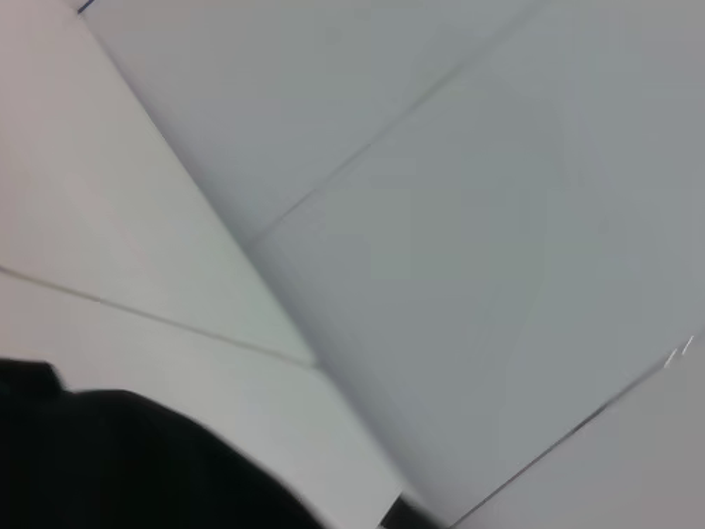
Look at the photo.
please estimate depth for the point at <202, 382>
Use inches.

22.4 in

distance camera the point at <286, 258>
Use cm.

93.0 cm

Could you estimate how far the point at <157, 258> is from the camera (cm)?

67.4 cm

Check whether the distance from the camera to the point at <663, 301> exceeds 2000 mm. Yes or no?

No

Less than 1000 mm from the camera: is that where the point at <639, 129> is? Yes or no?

Yes

